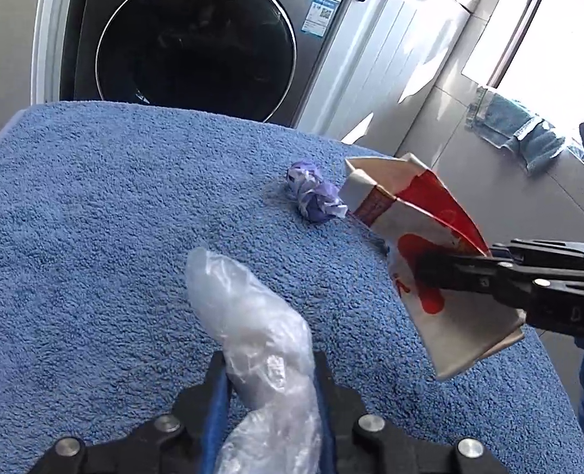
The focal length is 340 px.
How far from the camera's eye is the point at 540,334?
62.2cm

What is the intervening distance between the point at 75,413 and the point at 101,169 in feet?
0.658

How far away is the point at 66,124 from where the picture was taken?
0.910 feet

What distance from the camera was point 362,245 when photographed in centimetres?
29.5

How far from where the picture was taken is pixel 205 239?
0.228 m

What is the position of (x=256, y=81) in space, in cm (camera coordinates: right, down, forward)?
(-8.1, -39.1, 76.7)

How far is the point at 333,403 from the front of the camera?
3.28 inches

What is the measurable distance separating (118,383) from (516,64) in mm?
1276

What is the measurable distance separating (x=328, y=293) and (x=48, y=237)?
0.638 ft

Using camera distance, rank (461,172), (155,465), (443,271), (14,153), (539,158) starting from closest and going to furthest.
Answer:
(155,465) → (443,271) → (14,153) → (539,158) → (461,172)

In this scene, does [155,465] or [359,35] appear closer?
[155,465]

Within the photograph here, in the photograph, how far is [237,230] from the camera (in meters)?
0.248

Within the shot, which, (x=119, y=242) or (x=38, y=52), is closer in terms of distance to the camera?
(x=119, y=242)

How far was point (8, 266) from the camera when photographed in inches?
5.87

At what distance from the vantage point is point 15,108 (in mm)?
531

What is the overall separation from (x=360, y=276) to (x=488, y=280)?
0.129 m

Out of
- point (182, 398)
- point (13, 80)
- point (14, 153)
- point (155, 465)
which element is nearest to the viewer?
point (155, 465)

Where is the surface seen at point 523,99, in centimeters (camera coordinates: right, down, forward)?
(74.6, -46.2, 81.9)

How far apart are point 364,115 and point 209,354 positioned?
98.0 cm

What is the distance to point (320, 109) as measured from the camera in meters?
0.938

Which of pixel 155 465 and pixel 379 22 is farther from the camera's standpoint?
pixel 379 22

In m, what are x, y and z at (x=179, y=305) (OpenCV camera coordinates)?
(-0.064, 0.038, 0.180)

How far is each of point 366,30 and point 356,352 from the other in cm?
89.2
